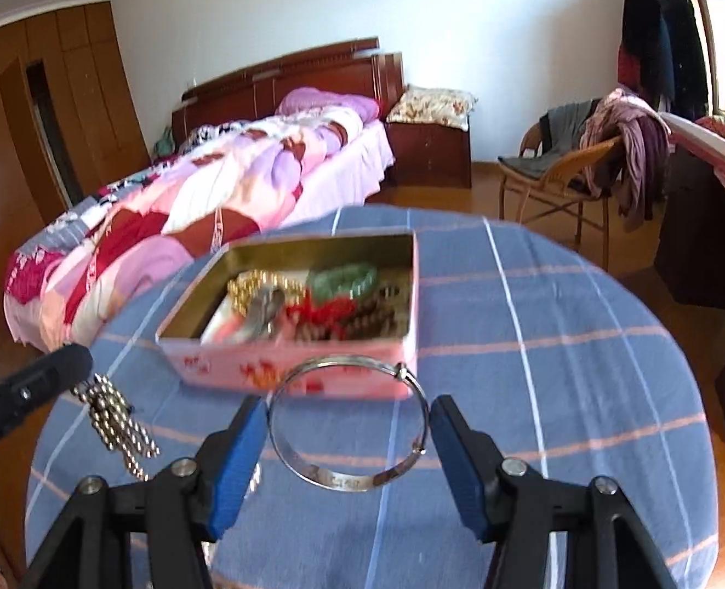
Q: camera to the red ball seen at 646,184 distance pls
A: This photo doesn't show any red ball.
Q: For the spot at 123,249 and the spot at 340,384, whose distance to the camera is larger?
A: The spot at 123,249, it's more distant.
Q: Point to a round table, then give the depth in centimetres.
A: 574,381, 19.3 cm
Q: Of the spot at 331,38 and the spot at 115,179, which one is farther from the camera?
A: That's the spot at 115,179.
